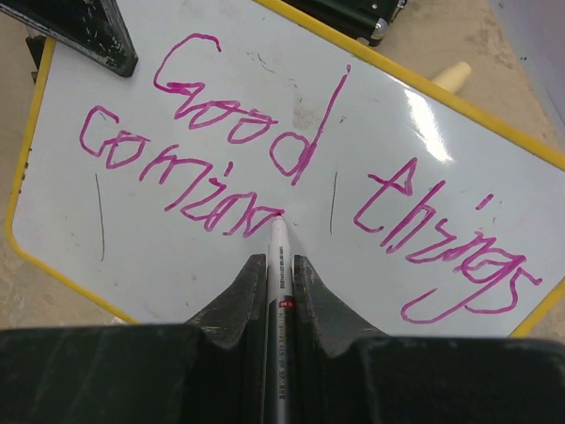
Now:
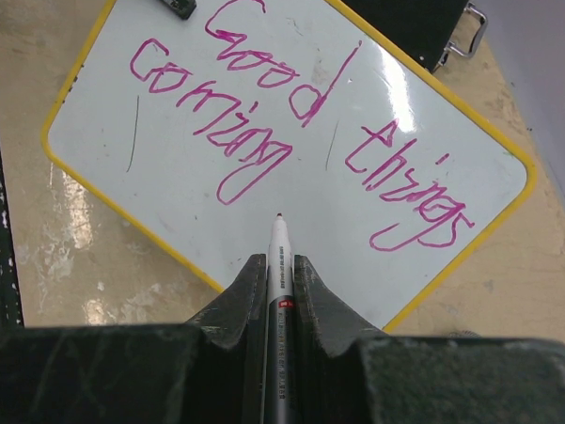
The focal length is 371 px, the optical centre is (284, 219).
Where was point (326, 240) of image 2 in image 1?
hidden
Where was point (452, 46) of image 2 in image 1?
out of view
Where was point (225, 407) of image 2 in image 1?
on the gripper
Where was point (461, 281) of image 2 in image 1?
hidden
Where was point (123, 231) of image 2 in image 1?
hidden
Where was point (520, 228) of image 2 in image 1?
hidden
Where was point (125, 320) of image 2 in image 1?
hidden
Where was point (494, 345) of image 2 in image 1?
on the gripper
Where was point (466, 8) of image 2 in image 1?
out of view
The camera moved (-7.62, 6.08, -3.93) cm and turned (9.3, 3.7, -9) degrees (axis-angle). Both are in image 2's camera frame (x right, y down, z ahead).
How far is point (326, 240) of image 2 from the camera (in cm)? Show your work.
In image 1: hidden, so can't triangulate
Depth by eye ≈ 25.1 cm
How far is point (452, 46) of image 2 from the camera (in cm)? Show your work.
In image 1: out of view, so can't triangulate
Depth by eye ≈ 51.8 cm
